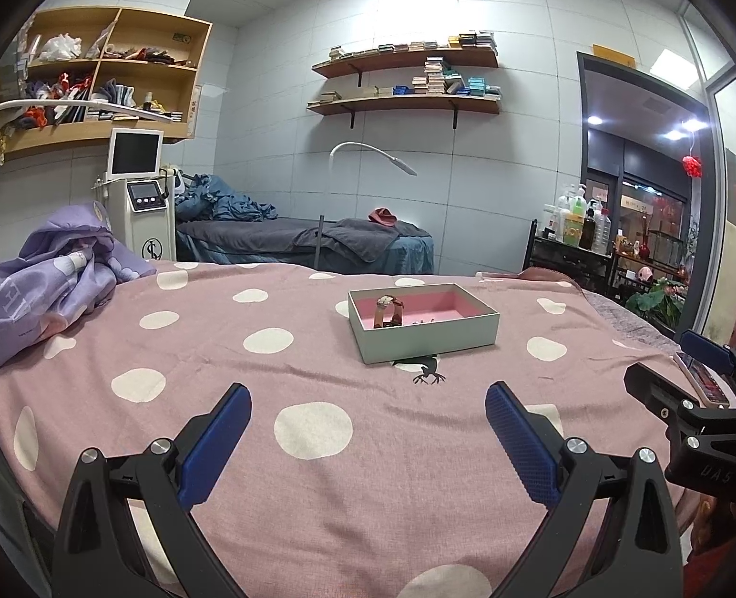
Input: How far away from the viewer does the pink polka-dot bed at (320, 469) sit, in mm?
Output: Somewhere near 194 mm.
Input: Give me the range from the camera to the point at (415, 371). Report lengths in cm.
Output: It's about 34.6 cm away.
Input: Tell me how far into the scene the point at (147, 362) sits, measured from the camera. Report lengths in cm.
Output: I'd say 27.8 cm.
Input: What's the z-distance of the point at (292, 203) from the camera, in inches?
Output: I'd estimate 81.5 in.
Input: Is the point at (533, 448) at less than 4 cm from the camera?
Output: Nope
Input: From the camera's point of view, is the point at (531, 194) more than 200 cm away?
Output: Nope
